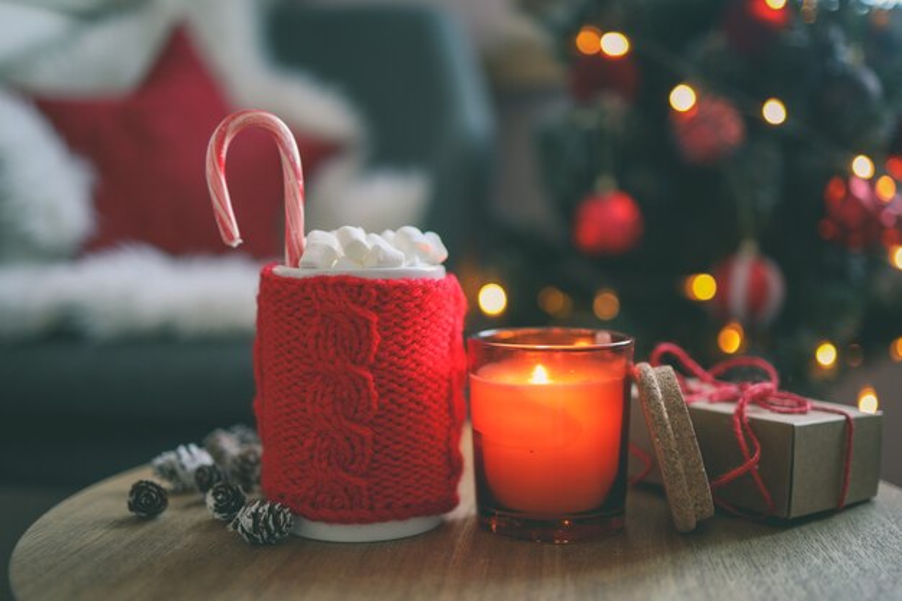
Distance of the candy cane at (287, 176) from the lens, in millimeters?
622
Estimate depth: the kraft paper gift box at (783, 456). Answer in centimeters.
60.9
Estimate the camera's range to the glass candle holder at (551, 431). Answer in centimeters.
59.8
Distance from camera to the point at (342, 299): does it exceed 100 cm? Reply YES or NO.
NO
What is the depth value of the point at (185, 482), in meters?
0.667
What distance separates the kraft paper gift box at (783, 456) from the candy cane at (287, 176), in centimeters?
26.2
